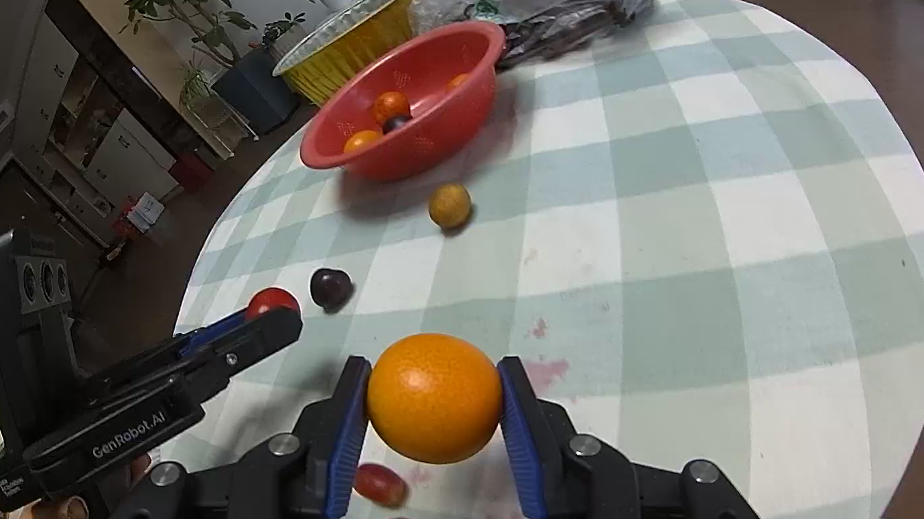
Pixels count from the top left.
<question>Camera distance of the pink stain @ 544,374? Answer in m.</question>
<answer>Roughly 0.169 m.</answer>
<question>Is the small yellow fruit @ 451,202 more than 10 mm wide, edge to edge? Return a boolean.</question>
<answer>true</answer>
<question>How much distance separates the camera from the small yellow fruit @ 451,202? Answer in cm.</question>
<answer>Maybe 24.3 cm.</answer>
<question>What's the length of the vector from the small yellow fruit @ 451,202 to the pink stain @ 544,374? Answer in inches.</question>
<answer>Approximately 4.7 in.</answer>
